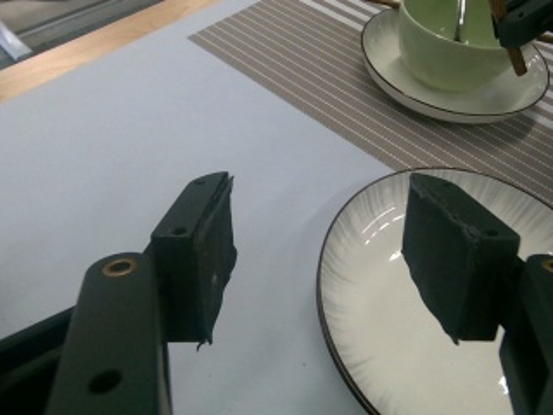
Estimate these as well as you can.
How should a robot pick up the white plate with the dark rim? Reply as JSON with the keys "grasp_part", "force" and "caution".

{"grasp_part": "rim", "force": "gentle but firm", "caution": "keep it level and avoid knocking it, as it may chip or break"}

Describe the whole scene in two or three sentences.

Two dark gripper fingers reach over a table with a pale surface, next to a white plate with a dark rim. Behind the plate, a light green cup sits on a matching dark-rimmed saucer on a striped brownish-grey placemat. A metal utensil stands in the cup, and part of another dark gripper-like device holding a brown stick-like piece shows at the upper right.

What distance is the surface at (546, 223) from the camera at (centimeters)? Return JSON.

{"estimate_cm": 24}

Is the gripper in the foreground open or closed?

It is open, with a wide gap between its two fingers.

